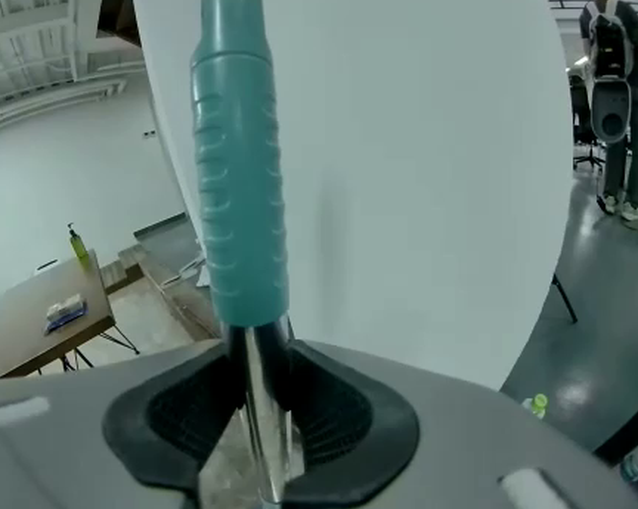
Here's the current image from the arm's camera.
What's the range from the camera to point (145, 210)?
270 centimetres
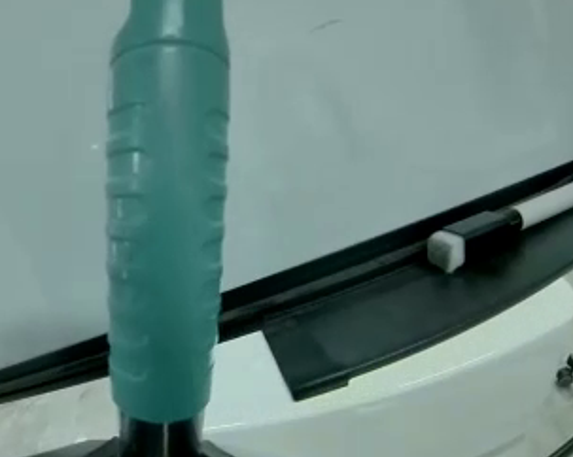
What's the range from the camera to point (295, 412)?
33 centimetres
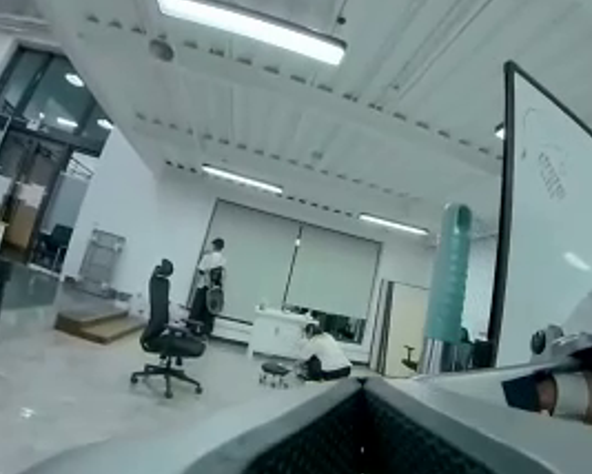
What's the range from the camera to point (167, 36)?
250 centimetres
